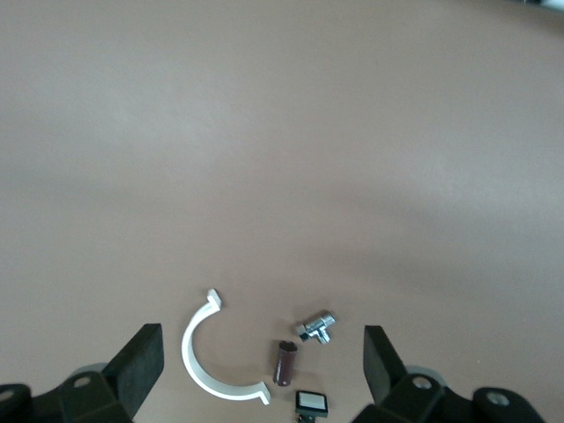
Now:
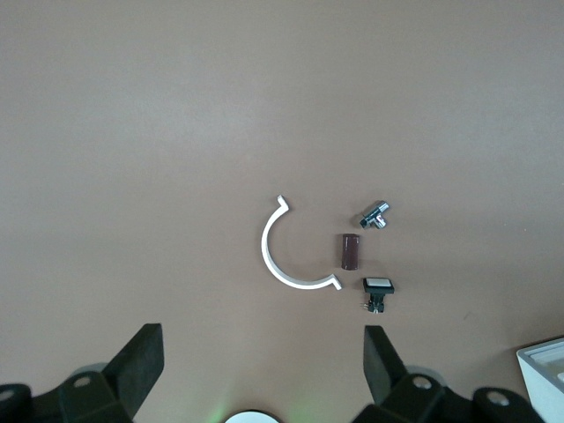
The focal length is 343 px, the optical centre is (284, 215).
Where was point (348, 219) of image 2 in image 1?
[288, 326]
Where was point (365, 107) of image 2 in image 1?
[324, 205]
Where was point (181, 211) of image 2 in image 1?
[91, 288]
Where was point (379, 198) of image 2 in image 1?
[326, 307]
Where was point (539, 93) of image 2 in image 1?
[515, 221]
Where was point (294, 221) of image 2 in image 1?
[226, 319]
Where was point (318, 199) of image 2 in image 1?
[257, 298]
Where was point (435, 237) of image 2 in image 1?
hidden
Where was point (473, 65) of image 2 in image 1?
[451, 178]
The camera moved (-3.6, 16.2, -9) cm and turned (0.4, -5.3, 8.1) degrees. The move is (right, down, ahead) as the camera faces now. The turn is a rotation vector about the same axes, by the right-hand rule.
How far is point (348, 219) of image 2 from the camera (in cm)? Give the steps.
Same point in image 1: (288, 326)
Lens distortion: small
Without the rotation = (288, 326) rotated by (-0.4, 5.3, -8.1) degrees = (336, 326)
Shift in y = 326 - 219 = 107 px
Pixels from centre = 326 - 215 = 111 px
Depth = (focal length * move down - pixels from centre * move ahead) / shift = (343 * 16.2 - 111 * (-9)) / 107 = (5556.6 - (-999)) / 107 = 6555.6 / 107 = 61.3 cm
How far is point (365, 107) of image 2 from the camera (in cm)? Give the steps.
Same point in image 1: (324, 205)
Lens distortion: small
Without the rotation = (324, 205) rotated by (-0.4, 5.3, -8.1) degrees = (355, 199)
Shift in y = 199 - 107 = 92 px
Pixels from centre = 199 - 215 = -16 px
Depth = (focal length * move down - pixels from centre * move ahead) / shift = (343 * 16.2 - (-16) * (-9)) / 92 = (5556.6 - 144) / 92 = 5412.6 / 92 = 58.8 cm
